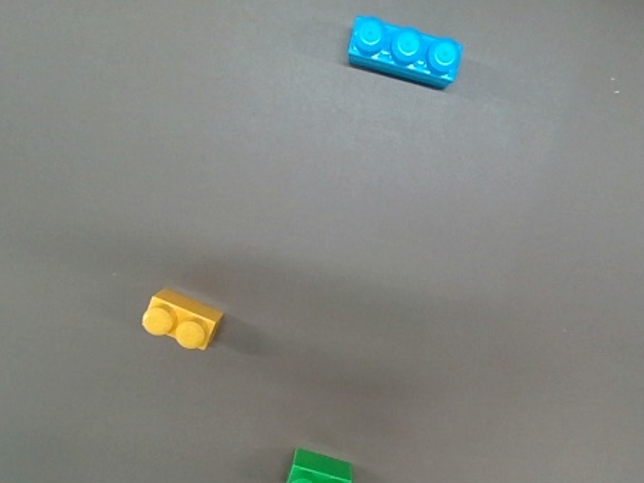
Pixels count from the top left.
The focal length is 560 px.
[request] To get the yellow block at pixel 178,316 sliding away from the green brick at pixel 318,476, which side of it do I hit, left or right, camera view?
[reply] right
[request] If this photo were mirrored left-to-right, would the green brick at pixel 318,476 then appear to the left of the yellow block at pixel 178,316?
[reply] yes
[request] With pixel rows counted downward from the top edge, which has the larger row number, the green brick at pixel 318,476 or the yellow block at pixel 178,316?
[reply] the green brick
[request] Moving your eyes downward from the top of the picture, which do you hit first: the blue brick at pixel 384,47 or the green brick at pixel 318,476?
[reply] the blue brick
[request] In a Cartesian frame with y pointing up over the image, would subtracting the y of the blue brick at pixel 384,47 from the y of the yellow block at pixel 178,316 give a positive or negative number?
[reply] negative
